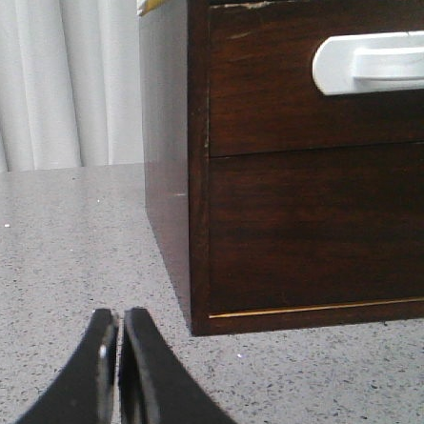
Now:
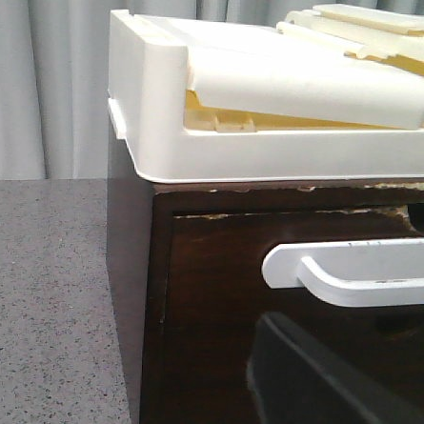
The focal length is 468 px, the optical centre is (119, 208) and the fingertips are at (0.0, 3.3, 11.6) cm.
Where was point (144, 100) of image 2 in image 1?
out of view
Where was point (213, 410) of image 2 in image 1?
[273, 270]
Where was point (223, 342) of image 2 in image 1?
[276, 174]
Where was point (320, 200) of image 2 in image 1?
out of view
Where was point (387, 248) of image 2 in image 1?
out of view
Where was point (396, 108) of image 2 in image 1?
out of view
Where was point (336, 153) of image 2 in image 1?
out of view
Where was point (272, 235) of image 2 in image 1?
[319, 28]
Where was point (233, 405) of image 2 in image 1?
[295, 264]
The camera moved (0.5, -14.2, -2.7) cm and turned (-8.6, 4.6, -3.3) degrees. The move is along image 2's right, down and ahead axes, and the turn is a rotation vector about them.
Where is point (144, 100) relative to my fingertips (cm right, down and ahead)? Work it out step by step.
Same point in image 1: out of view, so can't triangulate
Estimated depth ≈ 25.1 cm
Right of the camera = (x - centre x) * depth / focal length = (144 - 119) * 25.1 / 468 = 1.3 cm
Down from the camera = (y - centre y) * depth / focal length = (100 - 208) * 25.1 / 468 = -5.8 cm
Offset = (right, down, depth) - fingertips = (1.3, -5.8, 25.1) - (0.0, 3.3, 11.6) = (1.3, -9.1, 13.5) cm
Between the fingers? no
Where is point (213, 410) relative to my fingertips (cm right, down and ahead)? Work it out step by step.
Same point in image 1: (273, 270)
Lens distortion: small
Corrected for the turn = (273, 270) rotated by (8.6, -4.6, 3.3) degrees = (229, 206)
Parallax in y = 206 - 410 = -204 px
Pixels from centre = 206 - 208 = -2 px
Depth = (focal length * move down - pixels from centre * move ahead) / parallax = (468 * (-14.2) - (-2) * (-2.7)) / (-204) = (-6645.6 - 5.4) / (-204) = -6651 / (-204) = 32.6 cm
Right of the camera ≈ 6.5 cm
Down from the camera ≈ 13.9 cm
Offset = (right, down, depth) - fingertips = (6.5, 13.9, 32.6) - (0.0, 3.3, 11.6) = (6.5, 10.6, 21.0) cm
Between the fingers? no
